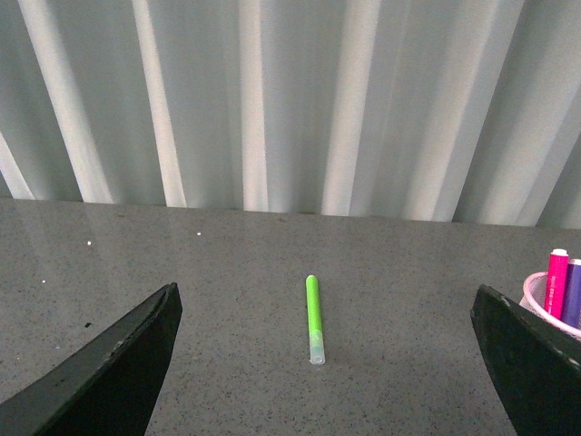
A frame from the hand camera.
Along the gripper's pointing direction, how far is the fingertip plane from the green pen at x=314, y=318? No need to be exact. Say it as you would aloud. ten inches
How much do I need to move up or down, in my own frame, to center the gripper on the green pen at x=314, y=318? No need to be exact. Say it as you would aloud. down: ten inches
